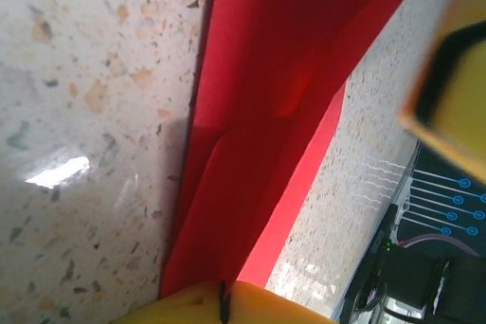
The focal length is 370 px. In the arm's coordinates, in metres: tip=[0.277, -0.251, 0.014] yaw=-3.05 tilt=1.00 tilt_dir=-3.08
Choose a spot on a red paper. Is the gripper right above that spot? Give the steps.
Red paper: pixel (301, 7)
Going straight down, the gripper lands at: (201, 288)
Error right in the image ≈ 0.035 m
Error up in the image ≈ 0.065 m
Image right, in the arm's axes = (cos(yaw), sin(yaw)) = (cos(-3.05), sin(-3.05)) = (-0.996, -0.091)
Image up, in the arm's axes = (-sin(yaw), cos(yaw)) = (0.091, -0.996)
Move = error right * image right + error up * image up = 0.035 * (-0.996, -0.091) + 0.065 * (0.091, -0.996) = (-0.029, -0.068) m
Target = tip + move = (0.277, -0.251) + (-0.029, -0.068) = (0.248, -0.319) m
Distance to move = sqrt((-0.029)^2 + (-0.068)^2) = 0.074 m
Lined up (within 0.02 m)? 0.074 >= 0.02, so no
